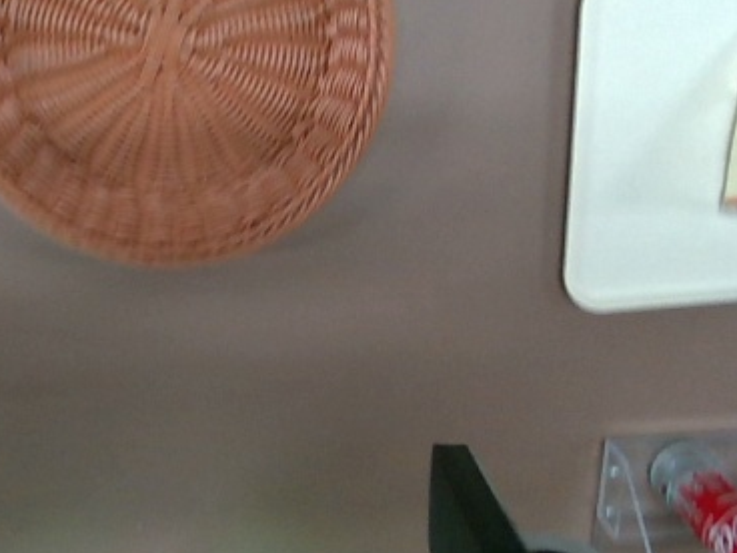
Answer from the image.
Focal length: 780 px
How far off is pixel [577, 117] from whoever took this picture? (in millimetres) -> Its depth is about 581 millimetres.
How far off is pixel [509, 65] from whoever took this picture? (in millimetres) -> Its depth is about 561 millimetres.
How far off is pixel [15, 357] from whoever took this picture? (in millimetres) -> Its depth is about 583 millimetres.
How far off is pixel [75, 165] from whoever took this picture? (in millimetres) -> Its depth is about 518 millimetres.
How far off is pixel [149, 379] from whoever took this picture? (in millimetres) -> Its depth is about 610 millimetres.
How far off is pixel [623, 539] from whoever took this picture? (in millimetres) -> Its depth is about 745 millimetres.
